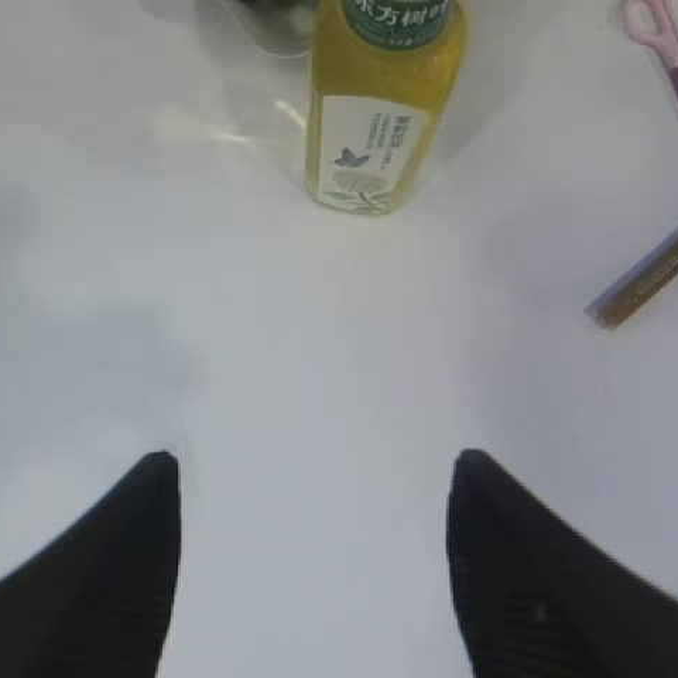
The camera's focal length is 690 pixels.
Operator: What forward advance puts the fingertips level with the bottle @ x=387, y=55? Reply in plain English.
Robot: The approach depth from the fingertips to the bottle @ x=387, y=55 is about 166 millimeters.
Operator: Compute the lateral displacement of the pink scissors @ x=673, y=38 from the center of the fingertips. Reply in plain English.
Robot: Compared with the fingertips, the pink scissors @ x=673, y=38 sit off to the side by 214 millimeters to the right.
Operator: Calculate the end-effector-frame translation, excluding approach, that aligns the gripper with the bottle @ x=387, y=55. Reply in plain English.
Robot: To face the bottle @ x=387, y=55 head-on, the hand should translate 28 millimeters to the right and 71 millimeters up.
Operator: How far would the fingers have to move in a straight line to touch the gold glue pen @ x=626, y=300? Reply in plain English.
Robot: Distance from the fingertips to the gold glue pen @ x=626, y=300: 309 millimeters.
Operator: For the hand to aim right at the pink scissors @ x=673, y=38, up or down according to its camera? Reply in plain English.
Robot: To face the pink scissors @ x=673, y=38 head-on, the arm should shift in its camera frame up.
Operator: Report the distance the pink scissors @ x=673, y=38 lies ahead of the fingertips along the gripper's heading. Reply in plain English.
Robot: Measured along the approach axis, the fingertips are short of the pink scissors @ x=673, y=38 by 343 millimeters.
